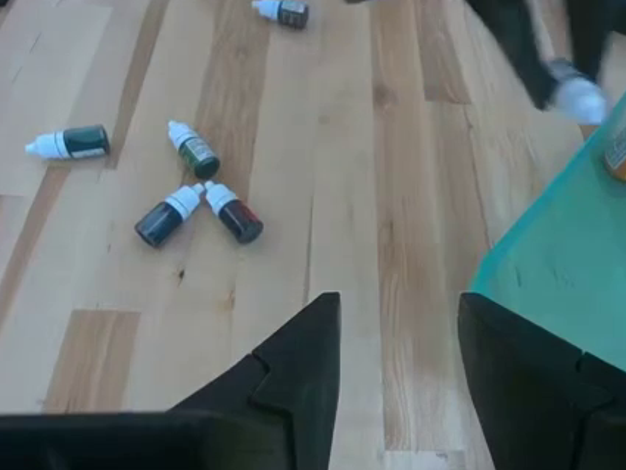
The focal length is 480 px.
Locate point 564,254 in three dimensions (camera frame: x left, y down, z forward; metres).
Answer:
(-0.175, 0.013, 0.317)

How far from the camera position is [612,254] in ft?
1.047

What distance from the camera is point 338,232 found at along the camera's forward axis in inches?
12.53

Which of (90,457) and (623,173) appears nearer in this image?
(90,457)

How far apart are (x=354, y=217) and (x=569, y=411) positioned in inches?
10.56

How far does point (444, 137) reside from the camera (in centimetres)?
36.5

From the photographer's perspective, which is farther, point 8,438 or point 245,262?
point 245,262

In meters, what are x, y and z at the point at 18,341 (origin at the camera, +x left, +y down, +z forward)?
(0.160, 0.058, 0.275)

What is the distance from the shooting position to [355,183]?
13.35 inches

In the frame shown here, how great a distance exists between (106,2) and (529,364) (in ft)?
1.521

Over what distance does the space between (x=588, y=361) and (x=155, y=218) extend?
26.7 cm

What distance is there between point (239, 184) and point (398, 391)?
0.558 ft

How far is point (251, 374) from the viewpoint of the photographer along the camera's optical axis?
0.069 m

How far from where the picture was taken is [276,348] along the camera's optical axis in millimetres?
78

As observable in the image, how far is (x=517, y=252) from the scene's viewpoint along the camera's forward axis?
31.6 cm

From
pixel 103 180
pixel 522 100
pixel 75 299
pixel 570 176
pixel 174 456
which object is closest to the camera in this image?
pixel 174 456

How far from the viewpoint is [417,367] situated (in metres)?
0.275
